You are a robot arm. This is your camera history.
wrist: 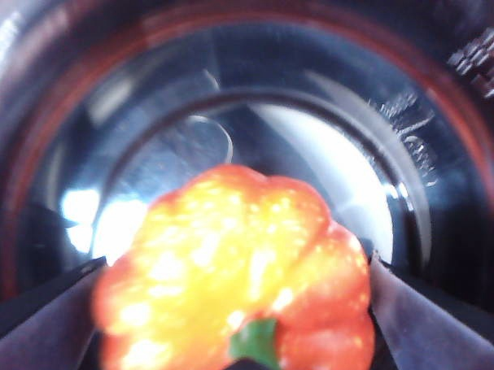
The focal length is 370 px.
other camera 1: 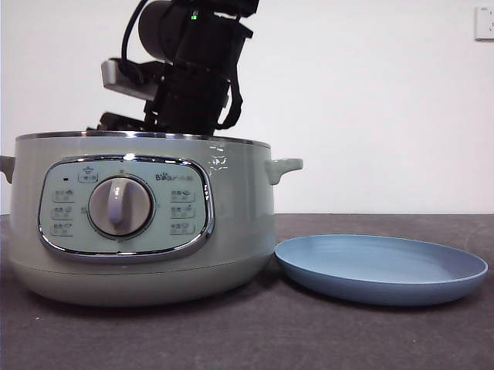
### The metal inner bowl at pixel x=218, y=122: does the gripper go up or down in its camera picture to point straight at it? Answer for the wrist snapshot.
Up.

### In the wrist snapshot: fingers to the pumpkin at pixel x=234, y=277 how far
4.6 cm.

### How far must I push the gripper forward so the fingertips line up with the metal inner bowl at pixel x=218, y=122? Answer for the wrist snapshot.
4.1 cm.

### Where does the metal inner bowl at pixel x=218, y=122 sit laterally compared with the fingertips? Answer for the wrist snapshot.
0.9 cm left.

